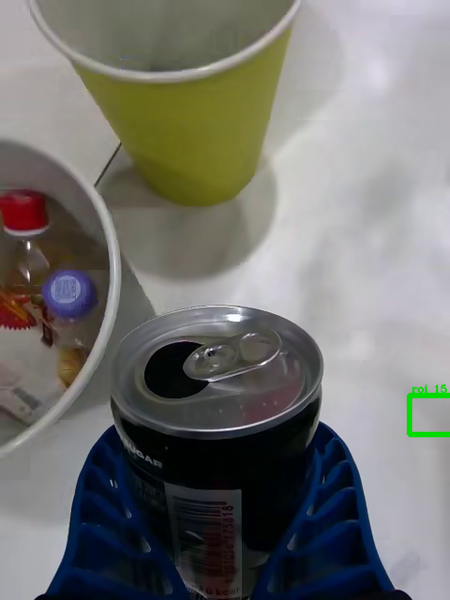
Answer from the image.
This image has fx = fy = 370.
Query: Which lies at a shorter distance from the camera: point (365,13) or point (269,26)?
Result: point (269,26)
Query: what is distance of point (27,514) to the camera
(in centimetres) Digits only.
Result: 39.1
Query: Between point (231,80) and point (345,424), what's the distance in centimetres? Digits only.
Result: 34.6
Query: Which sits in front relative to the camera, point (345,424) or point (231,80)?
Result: point (231,80)
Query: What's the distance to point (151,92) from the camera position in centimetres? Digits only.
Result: 24.9
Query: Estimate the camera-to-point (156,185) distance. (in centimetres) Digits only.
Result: 43.4
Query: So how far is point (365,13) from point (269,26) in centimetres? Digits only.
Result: 29.8
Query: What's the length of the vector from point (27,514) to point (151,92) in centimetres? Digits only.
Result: 42.8
